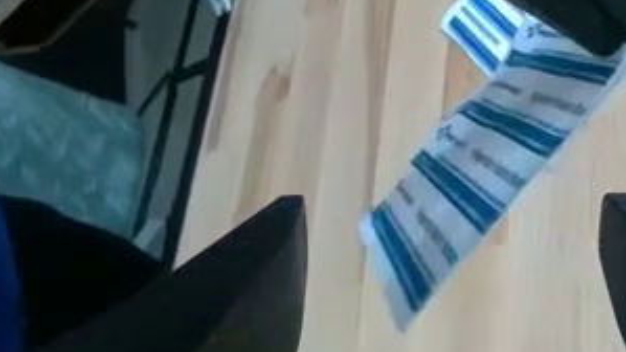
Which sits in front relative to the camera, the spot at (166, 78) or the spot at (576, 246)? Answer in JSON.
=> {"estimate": "spot at (576, 246)"}
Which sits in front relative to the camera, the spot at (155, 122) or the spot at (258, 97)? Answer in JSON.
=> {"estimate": "spot at (258, 97)"}
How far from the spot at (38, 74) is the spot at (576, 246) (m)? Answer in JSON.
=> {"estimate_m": 2.61}
